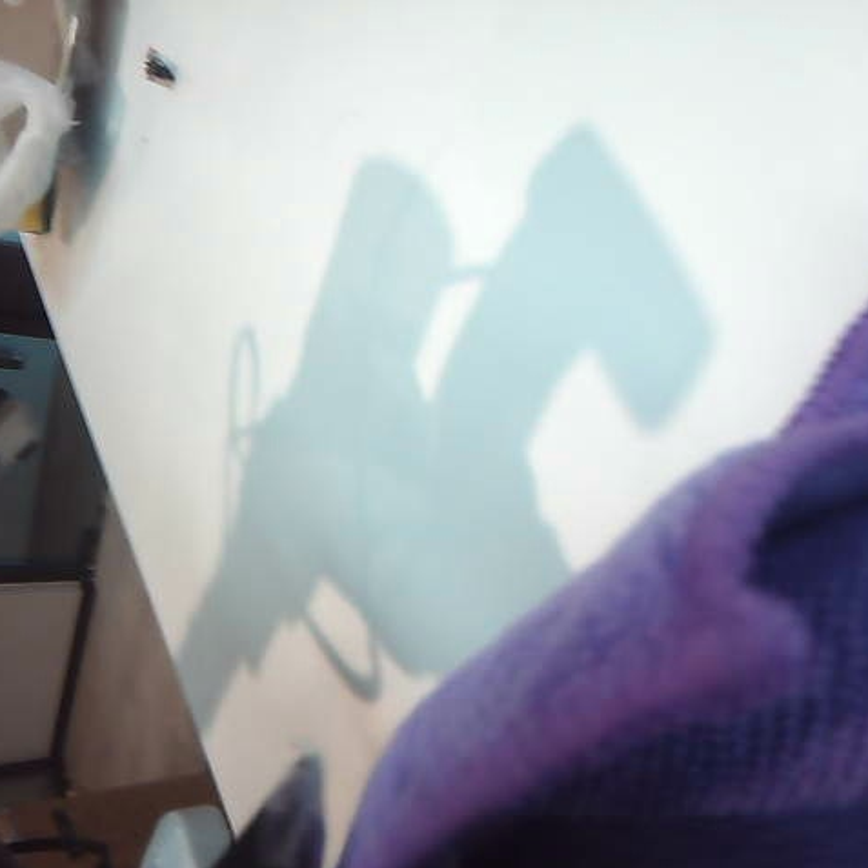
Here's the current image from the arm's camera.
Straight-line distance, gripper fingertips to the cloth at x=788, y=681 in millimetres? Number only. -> 63
